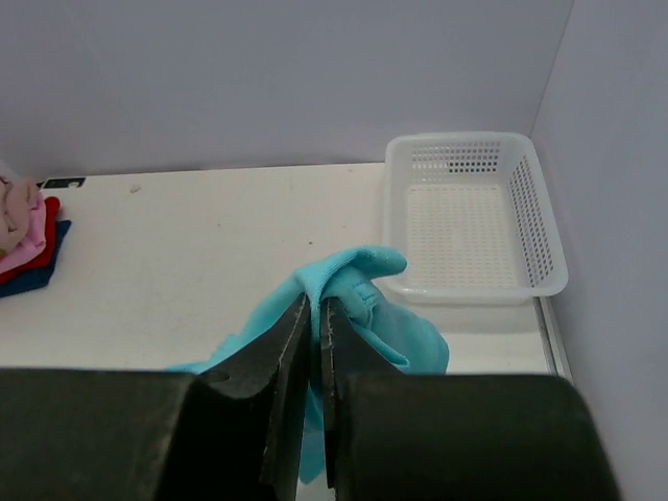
From the camera's viewpoint, the farther of the point at [500, 98] and the point at [139, 228] is the point at [139, 228].
Judging by eye, the point at [61, 84] is 80 cm from the camera.
The Euclidean distance from the point at [244, 20] to the point at [91, 87] measures 36 cm.
